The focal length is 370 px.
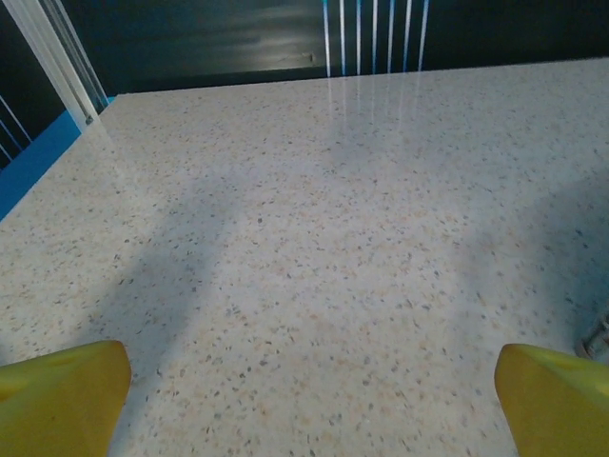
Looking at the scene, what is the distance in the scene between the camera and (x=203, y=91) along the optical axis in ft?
1.494

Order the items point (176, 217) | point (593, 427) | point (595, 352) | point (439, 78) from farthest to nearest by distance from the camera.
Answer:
point (439, 78)
point (176, 217)
point (595, 352)
point (593, 427)

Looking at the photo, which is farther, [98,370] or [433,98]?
[433,98]

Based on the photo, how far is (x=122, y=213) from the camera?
0.978ft

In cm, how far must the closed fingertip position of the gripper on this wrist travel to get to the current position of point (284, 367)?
10.6

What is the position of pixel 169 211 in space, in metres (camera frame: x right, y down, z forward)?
(-0.107, -0.013, 0.293)

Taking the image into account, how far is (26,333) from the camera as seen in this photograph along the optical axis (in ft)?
0.731

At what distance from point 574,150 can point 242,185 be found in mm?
271

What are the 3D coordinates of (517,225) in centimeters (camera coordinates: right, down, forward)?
(14.2, -0.2, 24.5)

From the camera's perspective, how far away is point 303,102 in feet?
1.334

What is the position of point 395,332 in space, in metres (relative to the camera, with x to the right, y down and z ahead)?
(0.049, 0.056, 0.199)

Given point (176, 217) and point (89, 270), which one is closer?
point (89, 270)

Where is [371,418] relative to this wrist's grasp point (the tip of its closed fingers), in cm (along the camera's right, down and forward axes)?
(3.0, 5.3, 7.6)

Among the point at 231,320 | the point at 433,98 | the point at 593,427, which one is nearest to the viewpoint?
the point at 593,427

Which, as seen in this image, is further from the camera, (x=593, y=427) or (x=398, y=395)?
(x=398, y=395)

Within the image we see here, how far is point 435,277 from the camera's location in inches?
8.73

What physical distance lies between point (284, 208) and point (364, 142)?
0.357ft

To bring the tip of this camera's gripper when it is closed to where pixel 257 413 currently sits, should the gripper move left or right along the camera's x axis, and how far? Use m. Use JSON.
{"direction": "left", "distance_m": 0.024}

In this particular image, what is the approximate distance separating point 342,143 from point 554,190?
6.74 inches

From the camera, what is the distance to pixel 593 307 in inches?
7.76

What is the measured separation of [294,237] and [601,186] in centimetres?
22.4

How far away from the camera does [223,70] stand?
1.548 ft

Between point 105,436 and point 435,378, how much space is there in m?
0.147

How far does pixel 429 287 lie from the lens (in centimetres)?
21.8

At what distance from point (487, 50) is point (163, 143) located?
38.8 centimetres

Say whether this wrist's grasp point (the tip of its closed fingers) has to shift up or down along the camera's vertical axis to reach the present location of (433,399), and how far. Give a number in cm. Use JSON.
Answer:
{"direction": "down", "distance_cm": 4.6}

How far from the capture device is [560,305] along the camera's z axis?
200 millimetres
